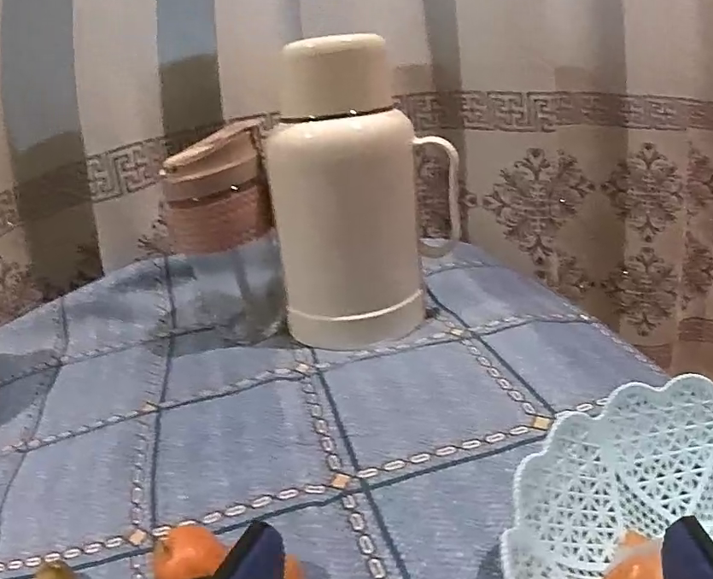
**Let me know the depth of pixel <586, 529>. I need it in inches.**
approx. 8.0 in

**What's the range from the camera to pixel <278, 148> (inches)?**
approx. 15.4 in

**Answer this for the image: pixel <558, 528> closer to the camera than pixel <369, 510>? Answer yes or no.**
yes

